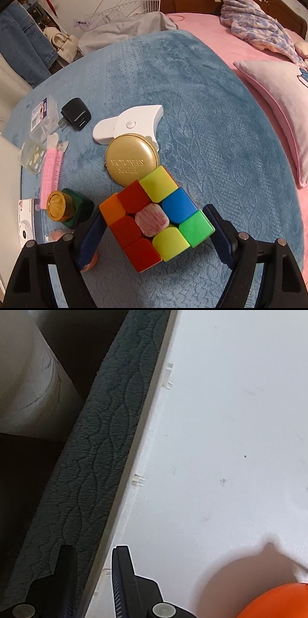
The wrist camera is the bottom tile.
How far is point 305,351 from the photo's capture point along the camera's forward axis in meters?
0.190

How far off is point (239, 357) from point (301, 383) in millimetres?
55

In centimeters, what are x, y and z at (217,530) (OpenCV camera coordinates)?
(3.8, 3.8, 16.5)

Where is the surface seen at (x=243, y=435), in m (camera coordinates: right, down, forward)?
(0.056, -0.018, 0.176)

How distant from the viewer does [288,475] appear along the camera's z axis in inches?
7.14

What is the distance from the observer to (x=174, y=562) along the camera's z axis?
159 mm

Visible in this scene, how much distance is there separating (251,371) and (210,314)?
0.046 m

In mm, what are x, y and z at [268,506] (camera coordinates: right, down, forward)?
(73, 25, 175)

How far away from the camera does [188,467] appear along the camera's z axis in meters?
0.165

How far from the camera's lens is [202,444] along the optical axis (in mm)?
168

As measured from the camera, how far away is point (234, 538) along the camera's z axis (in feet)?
0.547

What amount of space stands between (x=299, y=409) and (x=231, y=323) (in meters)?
0.074

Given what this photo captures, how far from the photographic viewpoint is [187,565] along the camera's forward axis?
0.160m

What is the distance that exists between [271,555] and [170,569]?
67 mm

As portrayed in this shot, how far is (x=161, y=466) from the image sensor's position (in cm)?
16.1

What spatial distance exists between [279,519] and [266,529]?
12mm

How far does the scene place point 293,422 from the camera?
0.186 meters
